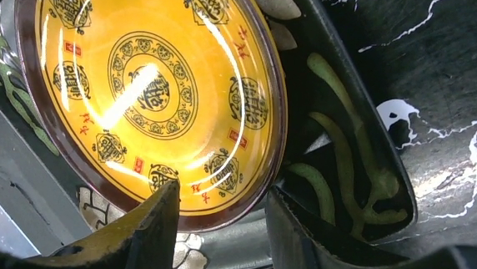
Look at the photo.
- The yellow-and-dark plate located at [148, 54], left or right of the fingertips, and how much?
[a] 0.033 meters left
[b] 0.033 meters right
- [a]
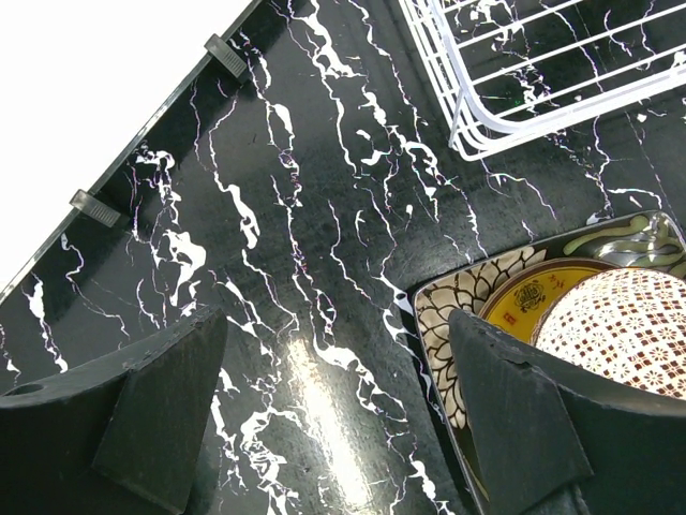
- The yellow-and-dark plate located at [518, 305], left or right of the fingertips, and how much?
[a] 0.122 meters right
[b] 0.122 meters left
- [a]
